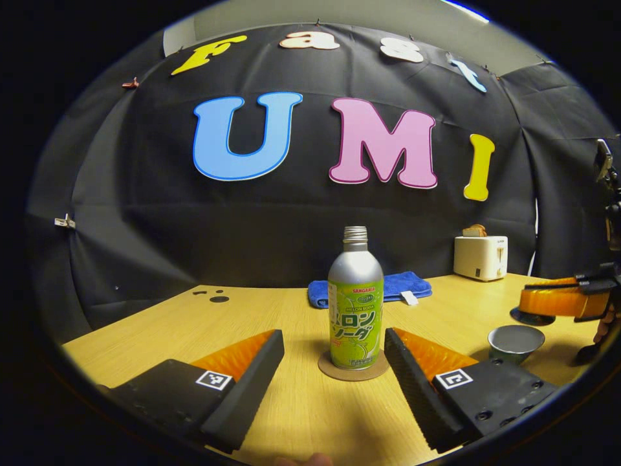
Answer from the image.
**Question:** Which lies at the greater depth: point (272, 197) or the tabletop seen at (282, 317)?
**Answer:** Point (272, 197)

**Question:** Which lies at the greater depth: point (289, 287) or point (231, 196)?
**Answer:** Point (289, 287)

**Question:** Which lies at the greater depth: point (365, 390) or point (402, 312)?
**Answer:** Point (402, 312)

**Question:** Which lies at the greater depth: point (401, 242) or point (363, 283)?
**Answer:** Point (401, 242)

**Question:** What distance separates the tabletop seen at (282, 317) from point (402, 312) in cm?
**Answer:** Roughly 27.0 cm

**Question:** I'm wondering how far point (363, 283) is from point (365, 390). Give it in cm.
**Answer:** Roughly 15.2 cm

